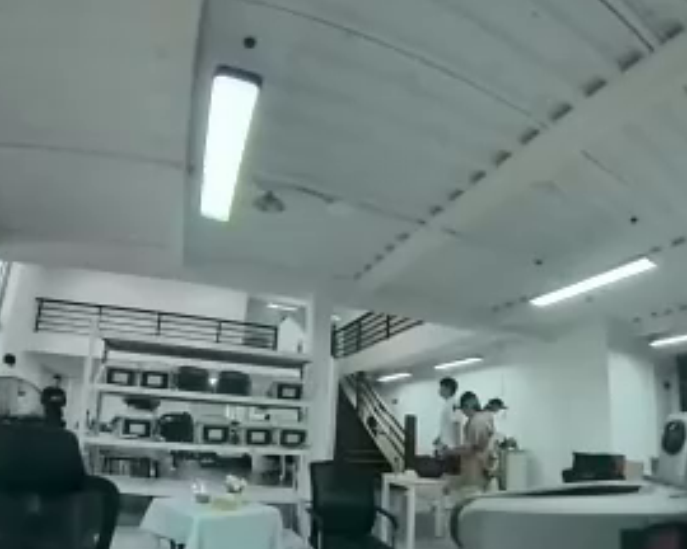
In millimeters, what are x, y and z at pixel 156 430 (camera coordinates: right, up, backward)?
(-1515, -1196, -2692)

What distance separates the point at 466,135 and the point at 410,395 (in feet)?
14.409

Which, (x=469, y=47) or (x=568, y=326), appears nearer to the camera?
(x=469, y=47)

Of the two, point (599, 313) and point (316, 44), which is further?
point (599, 313)

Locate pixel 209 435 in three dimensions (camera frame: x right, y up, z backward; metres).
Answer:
(-1.112, -1.292, -2.844)

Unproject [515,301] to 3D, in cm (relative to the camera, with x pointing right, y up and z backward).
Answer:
(211.2, -26.3, -457.1)

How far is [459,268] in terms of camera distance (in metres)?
3.860

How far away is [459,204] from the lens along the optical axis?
283.9 cm

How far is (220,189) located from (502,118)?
1.638 meters

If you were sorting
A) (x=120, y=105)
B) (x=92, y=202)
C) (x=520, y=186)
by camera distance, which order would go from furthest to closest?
1. (x=92, y=202)
2. (x=520, y=186)
3. (x=120, y=105)

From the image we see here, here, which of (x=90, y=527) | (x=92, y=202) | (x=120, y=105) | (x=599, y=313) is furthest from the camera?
(x=599, y=313)

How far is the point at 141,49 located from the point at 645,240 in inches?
151.81

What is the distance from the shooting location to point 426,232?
3194mm

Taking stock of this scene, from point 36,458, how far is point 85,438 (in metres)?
2.087

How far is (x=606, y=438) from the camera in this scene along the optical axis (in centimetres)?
370.5

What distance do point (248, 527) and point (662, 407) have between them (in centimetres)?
544.6

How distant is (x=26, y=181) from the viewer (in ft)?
8.012

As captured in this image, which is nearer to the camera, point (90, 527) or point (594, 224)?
point (90, 527)

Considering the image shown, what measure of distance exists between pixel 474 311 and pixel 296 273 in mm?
2272

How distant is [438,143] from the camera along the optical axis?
237.6 centimetres

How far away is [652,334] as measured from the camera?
4337 mm

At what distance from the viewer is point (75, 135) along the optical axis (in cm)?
214.1

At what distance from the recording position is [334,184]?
279.2 cm
